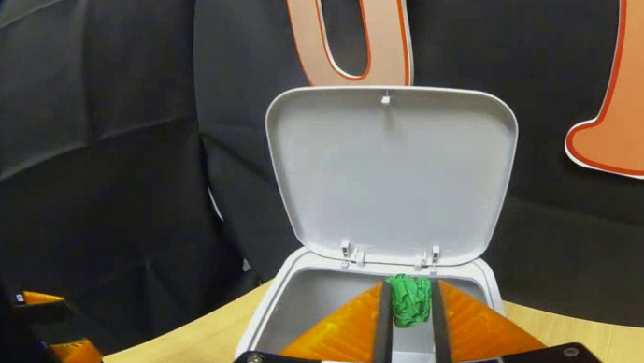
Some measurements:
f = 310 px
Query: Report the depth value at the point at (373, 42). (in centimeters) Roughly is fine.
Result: 31
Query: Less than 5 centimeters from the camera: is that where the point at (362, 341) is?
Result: no
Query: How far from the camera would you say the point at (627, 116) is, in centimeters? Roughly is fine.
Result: 16
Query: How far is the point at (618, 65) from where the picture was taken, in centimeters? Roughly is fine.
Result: 14
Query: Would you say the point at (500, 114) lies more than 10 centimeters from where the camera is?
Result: yes
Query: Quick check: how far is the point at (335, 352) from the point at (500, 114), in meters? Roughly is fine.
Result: 0.18
